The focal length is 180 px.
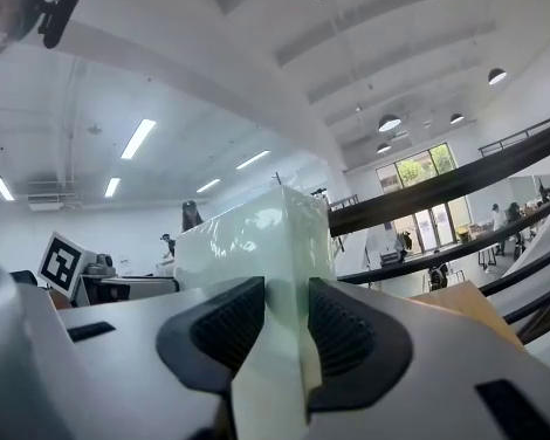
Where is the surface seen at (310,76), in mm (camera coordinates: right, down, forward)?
(759, -3148, 3062)

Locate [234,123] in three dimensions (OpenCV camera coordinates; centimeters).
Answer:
(-109.4, -248.3, 412.2)

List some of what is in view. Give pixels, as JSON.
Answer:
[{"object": "box", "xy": [256, 235]}]

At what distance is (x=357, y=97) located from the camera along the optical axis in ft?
12.822

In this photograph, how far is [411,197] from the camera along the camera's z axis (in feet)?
1.404

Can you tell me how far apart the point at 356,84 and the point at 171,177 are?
6.295m

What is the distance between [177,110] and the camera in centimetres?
298.3

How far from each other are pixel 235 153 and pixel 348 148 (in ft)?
14.587

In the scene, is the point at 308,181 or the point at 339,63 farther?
the point at 308,181

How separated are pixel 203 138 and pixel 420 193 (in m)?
5.071

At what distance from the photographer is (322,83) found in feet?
11.038

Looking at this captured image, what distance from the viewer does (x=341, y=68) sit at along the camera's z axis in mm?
2896

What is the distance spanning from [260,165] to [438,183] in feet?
19.526

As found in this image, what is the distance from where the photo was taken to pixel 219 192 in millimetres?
6776

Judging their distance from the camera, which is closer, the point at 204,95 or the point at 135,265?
the point at 204,95

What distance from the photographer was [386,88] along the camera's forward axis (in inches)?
139.35

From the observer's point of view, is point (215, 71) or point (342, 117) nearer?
point (215, 71)

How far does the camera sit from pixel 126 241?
4.789 meters
